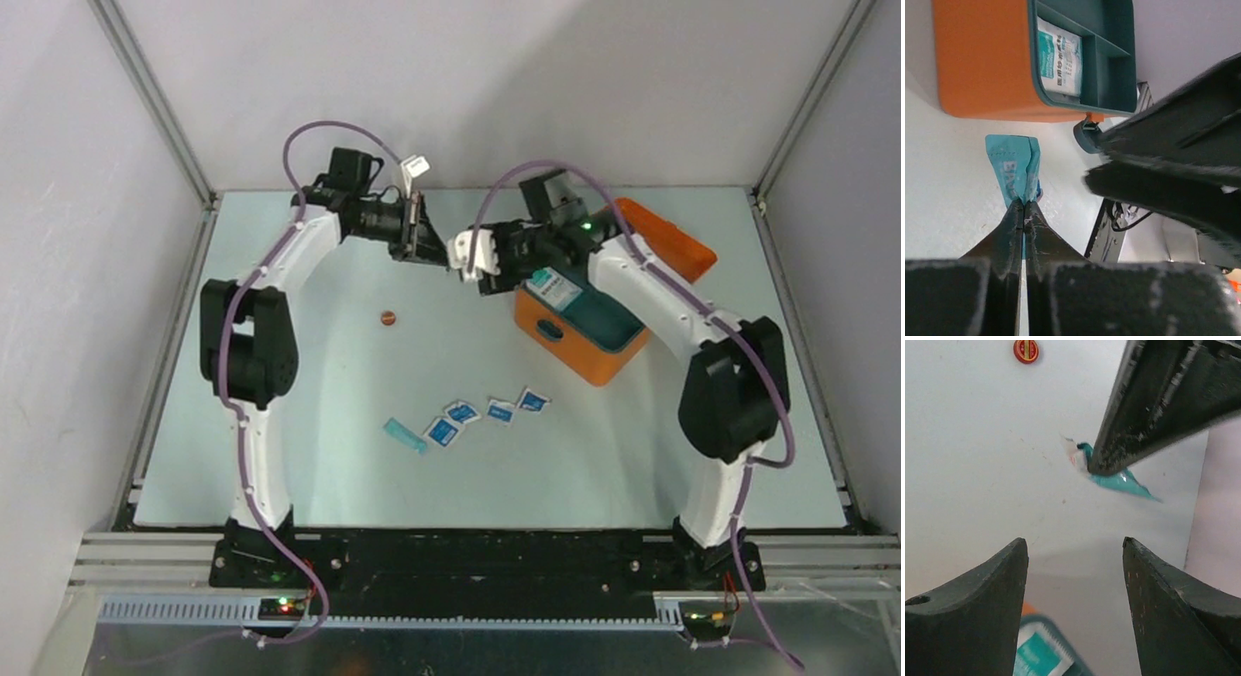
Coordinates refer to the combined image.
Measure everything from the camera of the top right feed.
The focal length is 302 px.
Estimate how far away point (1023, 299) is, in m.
0.068
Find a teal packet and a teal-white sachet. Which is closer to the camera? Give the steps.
Teal packet: pixel (1015, 164), depth ≈ 13.4 cm
Teal-white sachet: pixel (1058, 59), depth ≈ 26.4 cm
Comparison: 13.4 < 26.4
Closer to the camera: teal packet
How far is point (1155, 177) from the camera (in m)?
0.189
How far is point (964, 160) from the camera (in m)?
0.331
